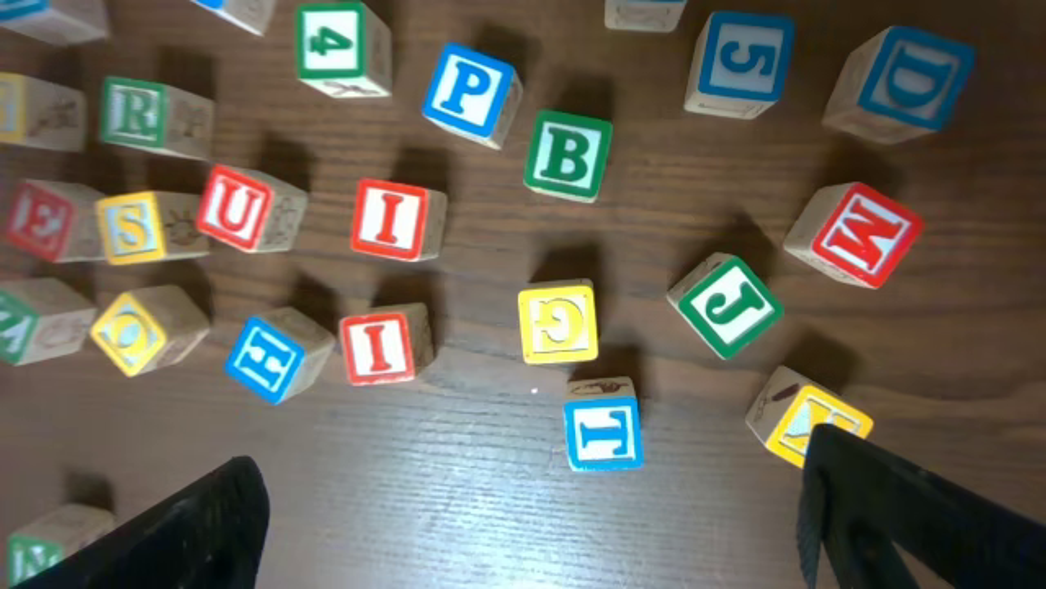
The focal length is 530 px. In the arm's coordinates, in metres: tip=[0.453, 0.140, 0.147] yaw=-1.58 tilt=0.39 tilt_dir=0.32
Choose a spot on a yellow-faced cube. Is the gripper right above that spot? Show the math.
Yellow-faced cube: pixel (558, 303)
Where the gripper would land: (559, 362)
Offset right in the image ~ -0.001 m
Offset up in the image ~ 0.024 m
Image right, in the arm's axes = (cos(yaw), sin(yaw)) = (cos(-1.58), sin(-1.58)) = (-0.009, -1.000)
Image up, in the arm's axes = (-sin(yaw), cos(yaw)) = (1.000, -0.009)
Move = offset right * image right + offset up * image up = -0.001 * (-0.009, -1.000) + 0.024 * (1.000, -0.009) = (0.024, 0.001) m
New position = tip + move = (0.453, 0.140) + (0.024, 0.001) = (0.477, 0.141) m
Distance to move = sqrt(0.024**2 + 0.001**2) = 0.024 m
Lined up (within 0.02 m)? 0.024 >= 0.02, so no
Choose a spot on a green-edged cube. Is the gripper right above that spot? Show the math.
Green-edged cube: pixel (572, 138)
Where the gripper would land: (559, 362)
Offset right in the image ~ 0.004 m
Offset up in the image ~ 0.088 m
Image right, in the arm's axes = (cos(yaw), sin(yaw)) = (cos(-1.58), sin(-1.58)) = (-0.009, -1.000)
Image up, in the arm's axes = (-sin(yaw), cos(yaw)) = (1.000, -0.009)
Move = offset right * image right + offset up * image up = 0.004 * (-0.009, -1.000) + 0.088 * (1.000, -0.009) = (0.088, -0.005) m
New position = tip + move = (0.453, 0.140) + (0.088, -0.005) = (0.541, 0.135) m
Distance to move = sqrt(0.088**2 + (-0.005)**2) = 0.088 m
Lined up (within 0.02 m)? 0.088 >= 0.02, so no
